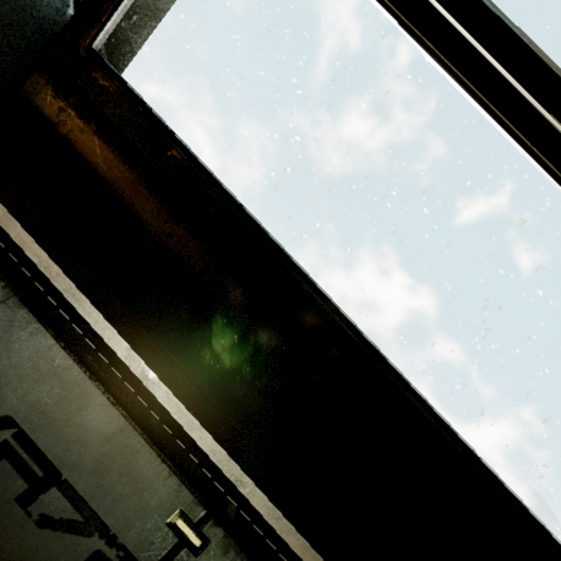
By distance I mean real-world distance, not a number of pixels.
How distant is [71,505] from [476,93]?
1449mm

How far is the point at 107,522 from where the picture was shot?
1.19 metres

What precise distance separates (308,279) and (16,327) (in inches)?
34.1

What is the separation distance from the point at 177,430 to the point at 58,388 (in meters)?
0.36

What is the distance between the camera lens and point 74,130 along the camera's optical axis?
54.7 inches

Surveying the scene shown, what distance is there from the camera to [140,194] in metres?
1.35

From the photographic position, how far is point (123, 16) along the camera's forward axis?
1.50m

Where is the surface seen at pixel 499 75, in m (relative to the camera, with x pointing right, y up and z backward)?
(0.50, 0.46, -1.11)

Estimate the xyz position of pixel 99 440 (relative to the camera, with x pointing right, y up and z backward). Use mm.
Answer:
(-515, -459, -1285)

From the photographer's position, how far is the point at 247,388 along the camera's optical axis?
129 centimetres

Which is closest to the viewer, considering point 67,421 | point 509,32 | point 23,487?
point 509,32

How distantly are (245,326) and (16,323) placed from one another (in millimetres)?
679

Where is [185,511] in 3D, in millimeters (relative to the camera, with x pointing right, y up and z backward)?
(-270, -662, -1264)

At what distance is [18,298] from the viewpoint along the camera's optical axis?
1404mm

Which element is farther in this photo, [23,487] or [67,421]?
[67,421]

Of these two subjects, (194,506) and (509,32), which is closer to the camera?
(509,32)

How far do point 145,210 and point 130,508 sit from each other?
2.72ft

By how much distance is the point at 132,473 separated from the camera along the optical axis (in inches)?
50.0

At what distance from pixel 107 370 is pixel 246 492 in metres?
0.55

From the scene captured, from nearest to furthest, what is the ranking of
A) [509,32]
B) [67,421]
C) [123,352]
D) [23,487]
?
[509,32] < [23,487] < [67,421] < [123,352]

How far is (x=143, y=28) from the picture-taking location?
1.60 m

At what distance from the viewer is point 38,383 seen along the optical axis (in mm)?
1308
